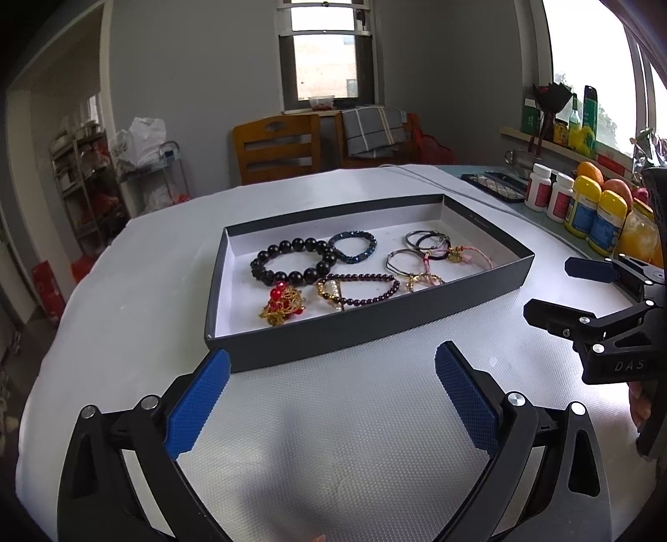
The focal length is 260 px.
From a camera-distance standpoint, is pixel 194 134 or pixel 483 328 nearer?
pixel 483 328

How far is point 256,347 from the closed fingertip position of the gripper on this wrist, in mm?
58

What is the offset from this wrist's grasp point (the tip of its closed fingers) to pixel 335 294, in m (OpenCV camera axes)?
(0.002, -0.019, 0.095)

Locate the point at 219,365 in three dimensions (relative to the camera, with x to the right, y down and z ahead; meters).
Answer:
(-0.048, 0.038, 0.097)

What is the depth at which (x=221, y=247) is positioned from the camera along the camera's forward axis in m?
0.242

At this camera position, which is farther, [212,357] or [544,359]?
[544,359]

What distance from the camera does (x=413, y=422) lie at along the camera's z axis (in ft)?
0.439

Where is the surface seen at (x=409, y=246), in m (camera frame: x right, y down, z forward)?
(0.089, -0.034, 0.288)

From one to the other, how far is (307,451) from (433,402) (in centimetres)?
8.5

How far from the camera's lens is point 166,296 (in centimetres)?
24.4

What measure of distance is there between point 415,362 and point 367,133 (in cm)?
114.3

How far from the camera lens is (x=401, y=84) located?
1.047 meters

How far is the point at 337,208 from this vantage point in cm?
30.0

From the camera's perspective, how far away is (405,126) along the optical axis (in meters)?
1.050

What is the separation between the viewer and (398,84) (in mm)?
1045

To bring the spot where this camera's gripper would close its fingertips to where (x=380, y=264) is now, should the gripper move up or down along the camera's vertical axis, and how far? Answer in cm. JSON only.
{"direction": "up", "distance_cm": 4.6}

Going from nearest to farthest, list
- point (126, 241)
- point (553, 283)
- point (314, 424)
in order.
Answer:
point (314, 424), point (553, 283), point (126, 241)

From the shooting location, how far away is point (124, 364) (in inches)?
6.62

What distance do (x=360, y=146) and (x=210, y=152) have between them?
72.7 cm

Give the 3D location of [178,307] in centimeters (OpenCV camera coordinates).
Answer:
(-16.0, 3.3, 23.0)

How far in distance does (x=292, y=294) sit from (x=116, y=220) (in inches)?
109.89

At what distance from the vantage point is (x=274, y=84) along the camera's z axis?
968 mm

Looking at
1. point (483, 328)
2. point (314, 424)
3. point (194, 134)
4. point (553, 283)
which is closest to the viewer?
point (314, 424)

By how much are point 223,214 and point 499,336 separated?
0.437 m

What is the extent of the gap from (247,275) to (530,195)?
52.5 centimetres

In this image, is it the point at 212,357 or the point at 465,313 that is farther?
the point at 465,313

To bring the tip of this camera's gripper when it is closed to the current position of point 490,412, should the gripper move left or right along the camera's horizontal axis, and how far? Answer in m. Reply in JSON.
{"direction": "right", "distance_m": 0.049}
